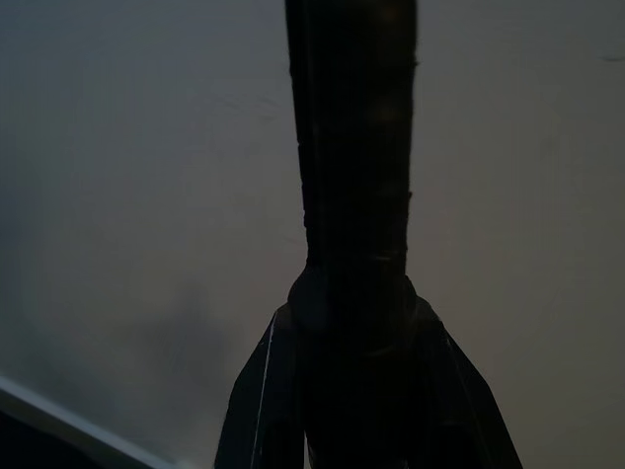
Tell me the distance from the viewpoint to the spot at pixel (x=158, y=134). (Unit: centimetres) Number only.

33.6

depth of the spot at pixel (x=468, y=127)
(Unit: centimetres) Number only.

25.2

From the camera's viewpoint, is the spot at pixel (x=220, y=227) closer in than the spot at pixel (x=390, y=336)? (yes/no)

No.

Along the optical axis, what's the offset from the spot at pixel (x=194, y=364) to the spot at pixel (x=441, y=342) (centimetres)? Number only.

-38.4

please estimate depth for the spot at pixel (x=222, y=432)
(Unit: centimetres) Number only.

6.5

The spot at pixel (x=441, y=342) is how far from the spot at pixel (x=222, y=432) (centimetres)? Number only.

4.2

